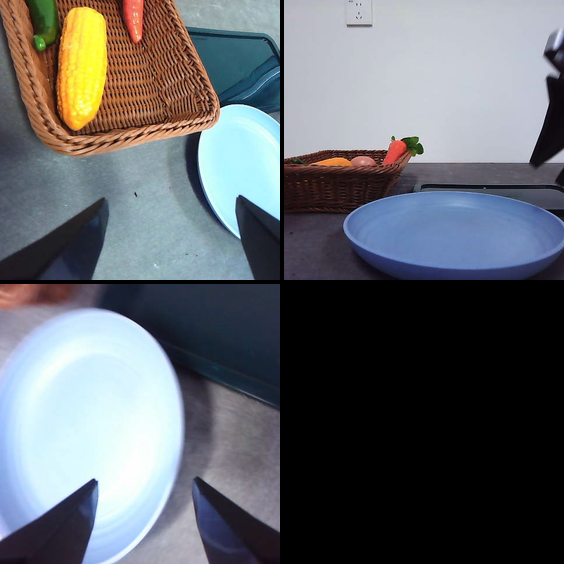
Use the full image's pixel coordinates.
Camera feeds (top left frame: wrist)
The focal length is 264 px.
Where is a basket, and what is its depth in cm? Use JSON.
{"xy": [157, 87], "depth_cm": 35.8}
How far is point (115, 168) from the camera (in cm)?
29.7
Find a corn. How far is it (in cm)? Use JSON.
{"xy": [82, 65], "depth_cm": 25.8}
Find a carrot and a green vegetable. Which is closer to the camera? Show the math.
Carrot: at (134, 17), depth ≈ 35.6 cm
Green vegetable: at (43, 20), depth ≈ 27.7 cm
Depths: 27.7 < 35.6
Answer: green vegetable
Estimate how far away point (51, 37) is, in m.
0.271
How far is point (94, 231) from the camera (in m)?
0.104
